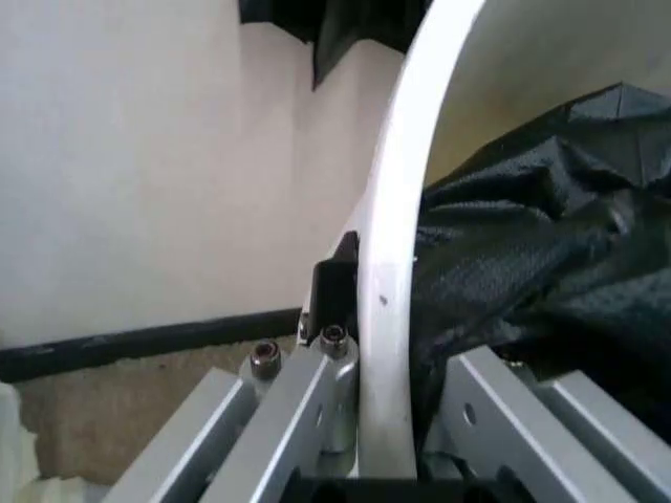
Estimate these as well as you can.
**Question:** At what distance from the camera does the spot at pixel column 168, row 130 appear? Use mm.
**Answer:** 328 millimetres

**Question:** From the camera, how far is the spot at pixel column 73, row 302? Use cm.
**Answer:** 42.5 centimetres

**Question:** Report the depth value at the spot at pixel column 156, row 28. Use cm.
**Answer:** 27.4 centimetres

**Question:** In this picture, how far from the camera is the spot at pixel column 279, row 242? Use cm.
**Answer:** 46.8 centimetres

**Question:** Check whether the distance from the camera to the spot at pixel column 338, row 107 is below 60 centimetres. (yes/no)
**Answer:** Yes

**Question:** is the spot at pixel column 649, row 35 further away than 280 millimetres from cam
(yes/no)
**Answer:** No

